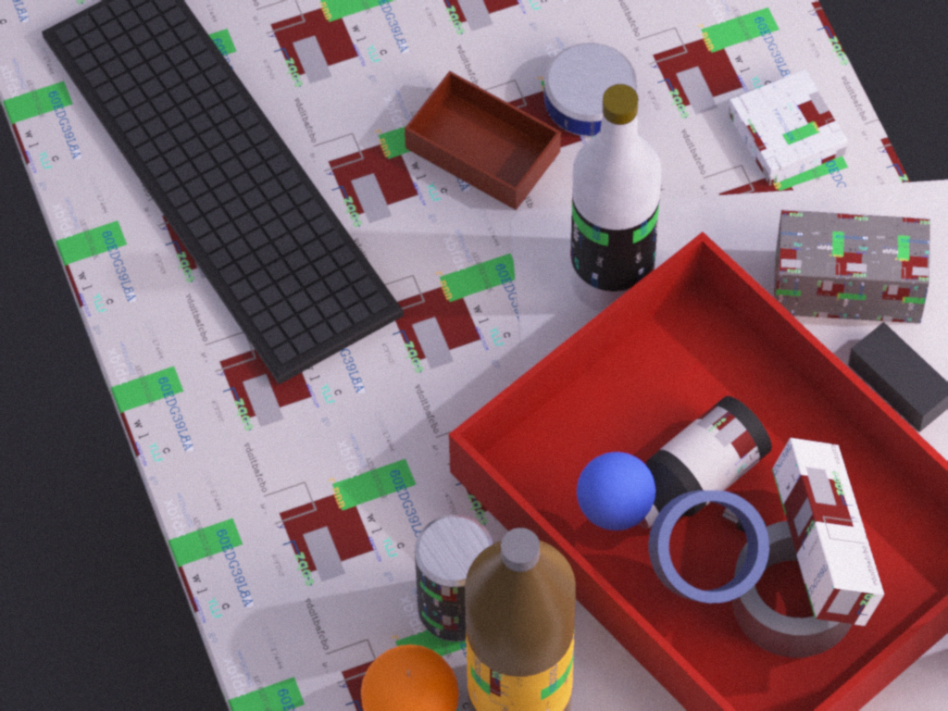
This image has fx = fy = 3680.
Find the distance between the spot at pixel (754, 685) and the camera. The camera is 3.12 m from the spot at pixel (754, 685).
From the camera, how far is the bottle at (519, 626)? 2.89 m, roughly.
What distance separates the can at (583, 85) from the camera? The camera is 3.37 m from the can at (583, 85).
